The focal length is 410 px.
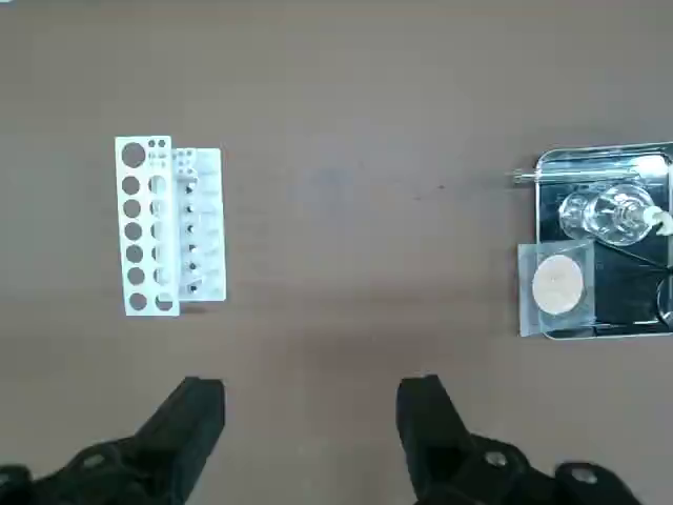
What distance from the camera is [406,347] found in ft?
1.962

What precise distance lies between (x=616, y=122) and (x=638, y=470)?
510mm

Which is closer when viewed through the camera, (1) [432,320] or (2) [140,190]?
(2) [140,190]

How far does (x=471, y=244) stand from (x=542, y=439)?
31.3 centimetres

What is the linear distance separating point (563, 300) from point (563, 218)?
0.379 ft

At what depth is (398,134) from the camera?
0.569 m

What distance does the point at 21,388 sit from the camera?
630 mm

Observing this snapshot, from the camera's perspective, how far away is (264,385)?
2.010 ft

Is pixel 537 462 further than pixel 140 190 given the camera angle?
Yes

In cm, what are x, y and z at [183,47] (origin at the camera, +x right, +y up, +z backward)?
(-22.1, 29.6, -57.1)

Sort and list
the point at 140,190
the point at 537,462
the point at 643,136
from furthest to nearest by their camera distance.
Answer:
the point at 537,462 > the point at 643,136 > the point at 140,190

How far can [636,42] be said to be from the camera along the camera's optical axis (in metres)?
0.545

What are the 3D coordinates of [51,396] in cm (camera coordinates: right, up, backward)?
(-45.1, -21.8, -62.9)

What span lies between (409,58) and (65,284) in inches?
23.75

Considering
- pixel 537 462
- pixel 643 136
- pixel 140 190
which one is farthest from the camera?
pixel 537 462

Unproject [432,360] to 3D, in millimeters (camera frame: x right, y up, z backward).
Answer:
(137, -152, -598)

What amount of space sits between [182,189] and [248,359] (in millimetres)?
266

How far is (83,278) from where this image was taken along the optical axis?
608 mm

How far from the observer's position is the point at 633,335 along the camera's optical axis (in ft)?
1.898

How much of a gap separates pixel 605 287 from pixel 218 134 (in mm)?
595

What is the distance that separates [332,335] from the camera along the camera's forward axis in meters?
0.600

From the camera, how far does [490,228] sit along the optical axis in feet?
1.891

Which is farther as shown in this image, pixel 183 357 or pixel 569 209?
pixel 183 357
